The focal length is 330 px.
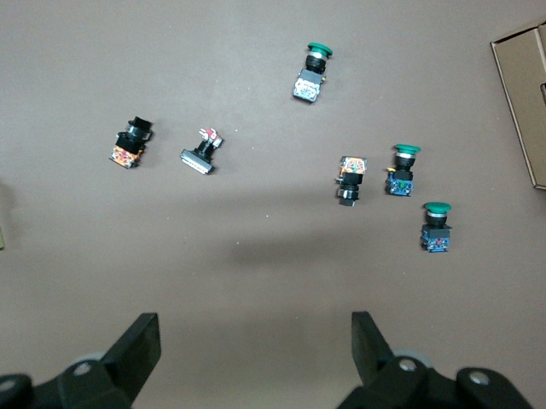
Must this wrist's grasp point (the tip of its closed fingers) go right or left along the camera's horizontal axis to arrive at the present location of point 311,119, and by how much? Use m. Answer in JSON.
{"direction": "right", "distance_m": 0.068}

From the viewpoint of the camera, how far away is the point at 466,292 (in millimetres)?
581

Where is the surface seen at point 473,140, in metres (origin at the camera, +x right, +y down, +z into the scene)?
(0.320, -0.106, 0.529)

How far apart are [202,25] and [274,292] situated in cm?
44.4

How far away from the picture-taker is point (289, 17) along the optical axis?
0.49 m

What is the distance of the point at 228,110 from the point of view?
514mm

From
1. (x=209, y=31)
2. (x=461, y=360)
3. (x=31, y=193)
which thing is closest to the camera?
(x=209, y=31)

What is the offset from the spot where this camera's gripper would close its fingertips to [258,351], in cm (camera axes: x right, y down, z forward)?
(-2.0, 20.5, 43.3)

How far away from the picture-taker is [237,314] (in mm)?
582

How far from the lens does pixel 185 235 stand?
55.2 cm

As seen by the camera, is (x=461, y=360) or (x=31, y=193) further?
(x=461, y=360)

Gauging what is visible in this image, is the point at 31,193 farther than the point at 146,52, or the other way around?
the point at 31,193

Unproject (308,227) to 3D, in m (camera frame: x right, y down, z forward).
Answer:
(0.055, 0.037, 0.553)

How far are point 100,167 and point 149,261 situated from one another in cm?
17.3

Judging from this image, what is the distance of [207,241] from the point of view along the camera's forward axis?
555mm

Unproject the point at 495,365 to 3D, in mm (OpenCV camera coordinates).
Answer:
(411, 299, 610)

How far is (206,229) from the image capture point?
55.1cm

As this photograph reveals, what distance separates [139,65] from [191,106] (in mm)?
98

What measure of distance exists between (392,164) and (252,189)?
0.23 m

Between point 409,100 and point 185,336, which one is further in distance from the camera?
point 185,336

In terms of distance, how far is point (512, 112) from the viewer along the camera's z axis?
1.702 feet

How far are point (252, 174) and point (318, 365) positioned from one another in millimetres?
371

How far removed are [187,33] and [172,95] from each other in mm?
93

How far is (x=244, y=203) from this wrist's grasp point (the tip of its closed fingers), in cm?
38.7

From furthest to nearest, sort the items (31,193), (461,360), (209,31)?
(461,360) → (31,193) → (209,31)

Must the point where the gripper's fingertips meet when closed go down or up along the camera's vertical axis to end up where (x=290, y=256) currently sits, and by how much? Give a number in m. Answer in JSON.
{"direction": "down", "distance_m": 0.027}

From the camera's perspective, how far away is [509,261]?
22.48 inches
